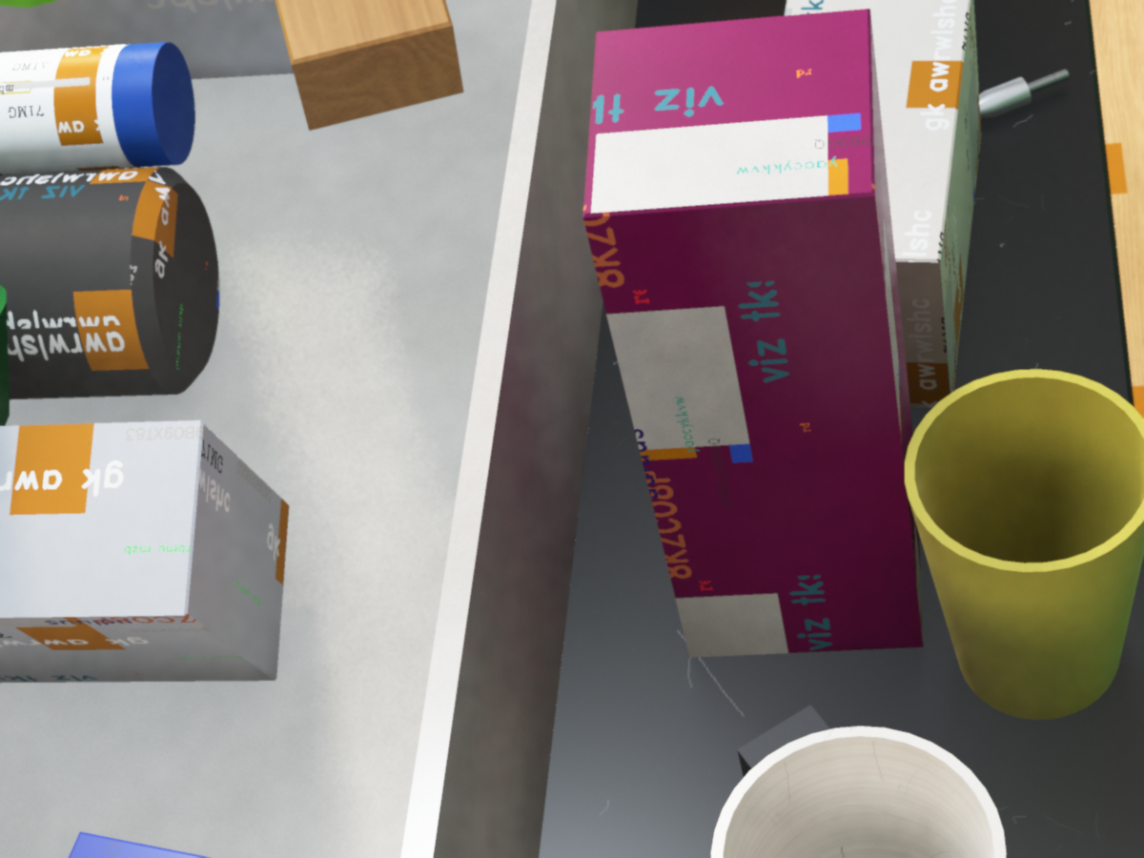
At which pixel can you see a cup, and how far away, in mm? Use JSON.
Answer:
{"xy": [1031, 504], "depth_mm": 780}

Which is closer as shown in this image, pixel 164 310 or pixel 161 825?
pixel 161 825

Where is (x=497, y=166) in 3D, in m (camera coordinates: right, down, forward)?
(-0.029, -0.102, 0.968)

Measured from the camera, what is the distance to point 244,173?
0.989 m

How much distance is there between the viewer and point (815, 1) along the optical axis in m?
0.885

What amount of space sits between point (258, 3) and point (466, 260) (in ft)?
0.461

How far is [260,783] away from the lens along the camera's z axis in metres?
0.812

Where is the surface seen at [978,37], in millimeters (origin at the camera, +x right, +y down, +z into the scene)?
(159, -153, 971)

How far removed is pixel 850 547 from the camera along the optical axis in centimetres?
76.2

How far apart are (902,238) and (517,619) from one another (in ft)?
0.591

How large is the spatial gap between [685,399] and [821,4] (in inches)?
9.16

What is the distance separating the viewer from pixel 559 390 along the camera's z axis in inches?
32.81

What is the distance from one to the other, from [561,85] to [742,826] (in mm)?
290

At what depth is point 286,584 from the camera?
860 mm

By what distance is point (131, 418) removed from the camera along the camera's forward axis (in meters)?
0.919

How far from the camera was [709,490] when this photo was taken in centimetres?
74.3

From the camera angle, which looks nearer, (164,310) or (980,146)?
(164,310)

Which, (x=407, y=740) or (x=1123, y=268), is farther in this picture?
(x=1123, y=268)
